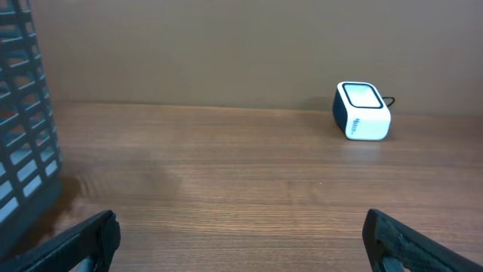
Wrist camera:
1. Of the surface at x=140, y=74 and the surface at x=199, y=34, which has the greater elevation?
the surface at x=199, y=34
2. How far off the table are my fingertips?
174mm
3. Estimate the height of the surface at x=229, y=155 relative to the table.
0mm
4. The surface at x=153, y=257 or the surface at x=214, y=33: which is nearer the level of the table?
the surface at x=153, y=257
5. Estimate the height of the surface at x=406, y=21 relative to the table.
216mm
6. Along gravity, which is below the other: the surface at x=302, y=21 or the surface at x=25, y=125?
the surface at x=25, y=125
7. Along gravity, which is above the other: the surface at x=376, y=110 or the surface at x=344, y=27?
the surface at x=344, y=27
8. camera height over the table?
251mm
